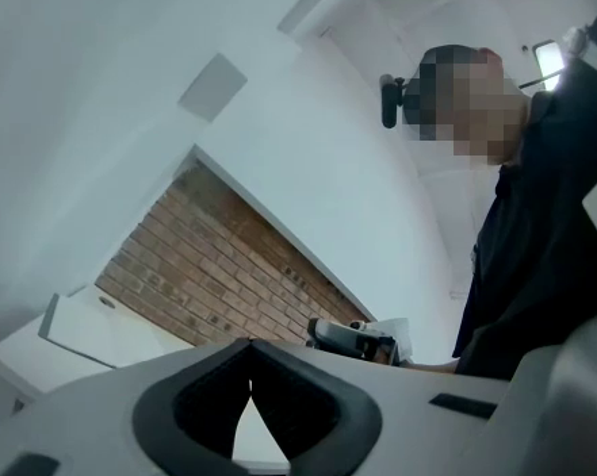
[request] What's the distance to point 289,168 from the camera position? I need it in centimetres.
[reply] Approx. 95.2 centimetres
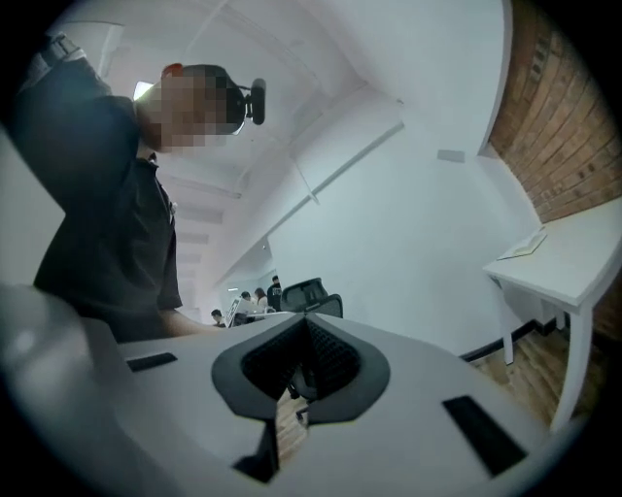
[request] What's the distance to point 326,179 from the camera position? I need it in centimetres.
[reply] Approx. 157.0 centimetres
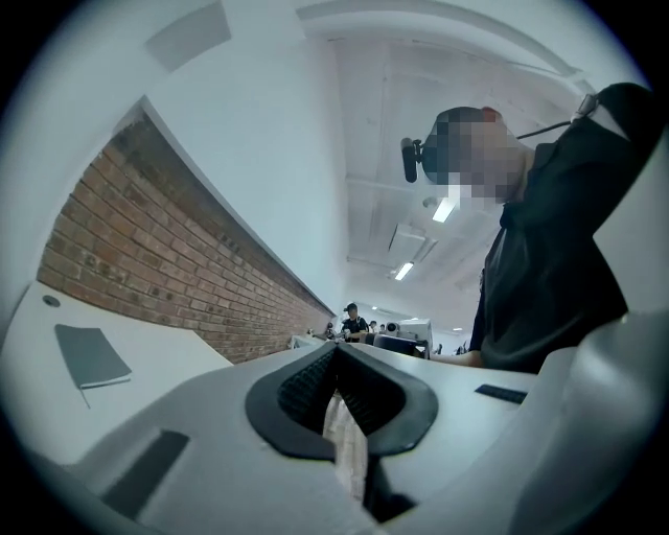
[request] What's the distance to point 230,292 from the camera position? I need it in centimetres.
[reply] Approx. 94.7 centimetres
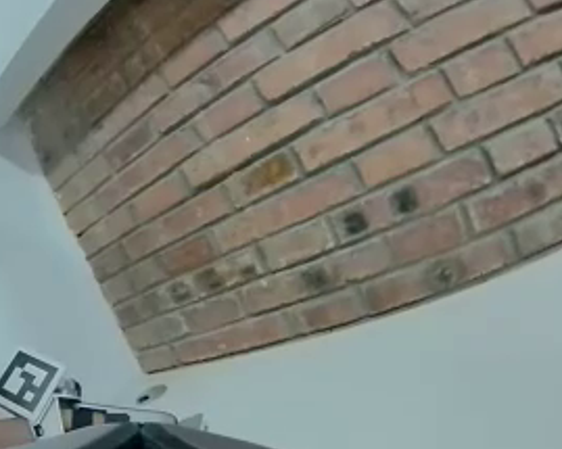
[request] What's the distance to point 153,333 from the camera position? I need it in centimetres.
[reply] Approx. 58.2 centimetres
